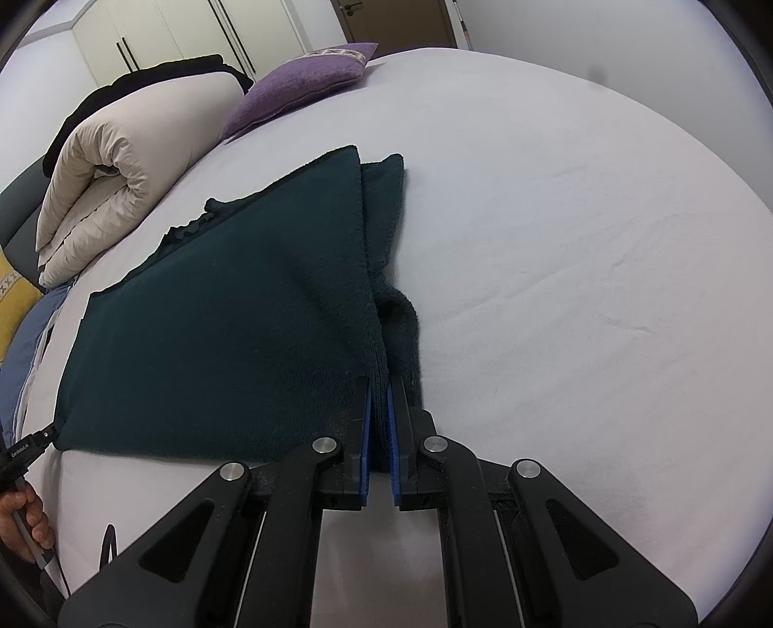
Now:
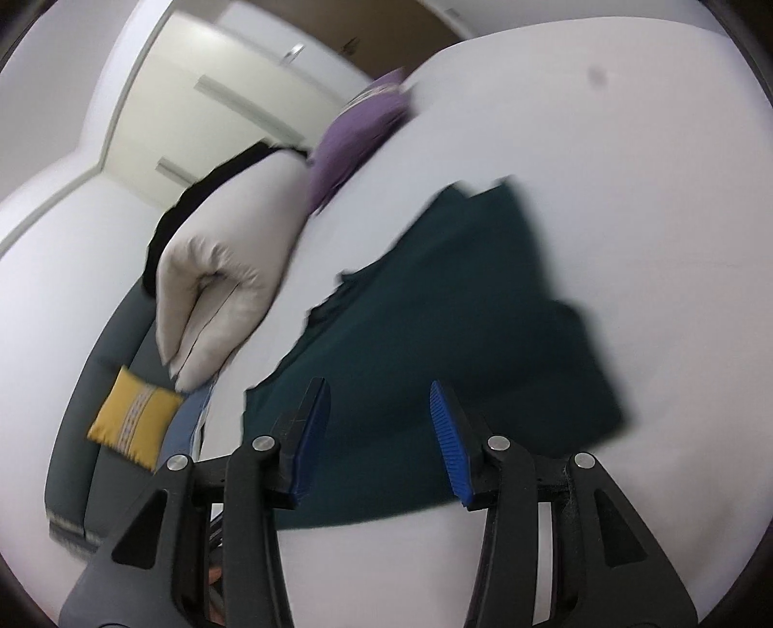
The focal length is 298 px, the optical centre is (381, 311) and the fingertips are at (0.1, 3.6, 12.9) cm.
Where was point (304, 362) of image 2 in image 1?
[142, 278]
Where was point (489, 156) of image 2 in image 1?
[399, 134]
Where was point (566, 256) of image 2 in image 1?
[417, 247]
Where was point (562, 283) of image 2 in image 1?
[400, 273]
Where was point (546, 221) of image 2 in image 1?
[416, 208]
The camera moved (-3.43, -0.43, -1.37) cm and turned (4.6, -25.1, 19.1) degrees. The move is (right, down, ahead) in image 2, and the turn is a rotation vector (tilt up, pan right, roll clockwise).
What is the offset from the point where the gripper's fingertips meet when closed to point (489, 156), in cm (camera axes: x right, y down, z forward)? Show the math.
In image 1: (399, 134)
Lens distortion: too large to triangulate
Depth by eye ~ 25.7 cm
Right of the camera ~ 10.9 cm
Down from the camera ~ -15.6 cm
From the fingertips = (right, down, depth) - fingertips = (10.9, -15.6, 25.7) - (0.1, 3.6, 12.9) = (10.8, -19.2, 12.8) cm
Between the fingers? no
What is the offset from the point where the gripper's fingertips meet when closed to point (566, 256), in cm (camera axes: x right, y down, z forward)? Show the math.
In image 1: (417, 247)
Lens distortion: too large to triangulate
Depth by eye ~ 15.8 cm
Right of the camera ~ 11.6 cm
Down from the camera ~ -3.4 cm
From the fingertips = (right, down, depth) - fingertips = (11.6, -3.4, 15.8) - (0.1, 3.6, 12.9) = (11.5, -7.0, 2.9) cm
Between the fingers? no
